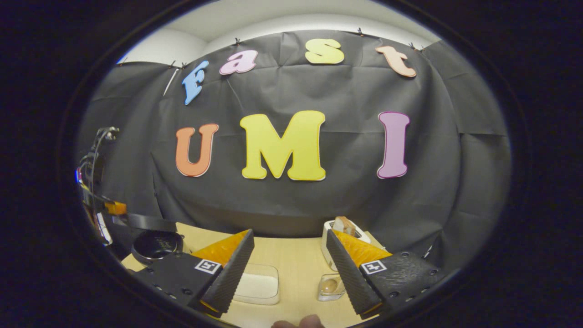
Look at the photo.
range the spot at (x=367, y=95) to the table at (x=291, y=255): 35 in.
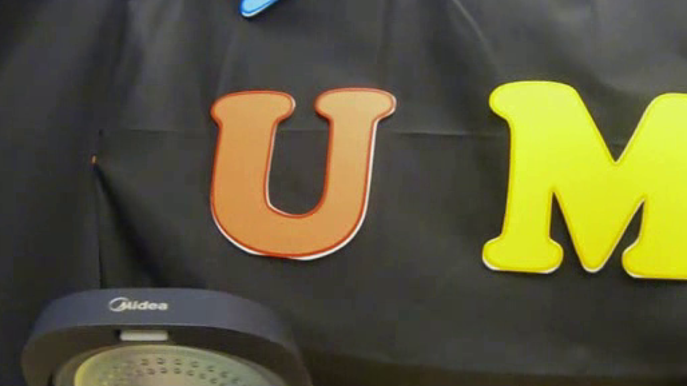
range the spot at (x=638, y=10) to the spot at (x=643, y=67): 5 in.
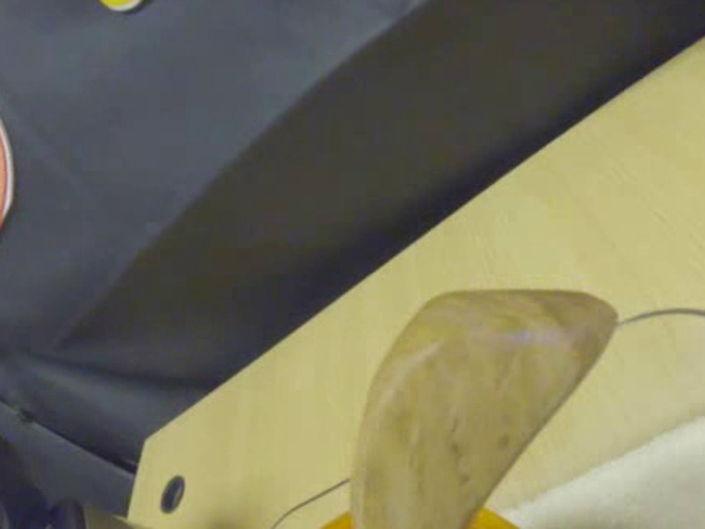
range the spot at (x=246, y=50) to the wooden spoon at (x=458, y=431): 14 in.
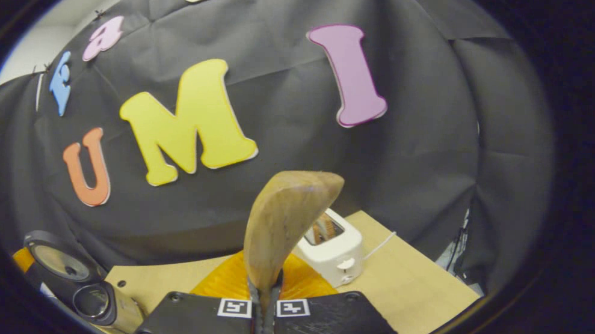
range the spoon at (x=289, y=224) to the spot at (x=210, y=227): 21 in.
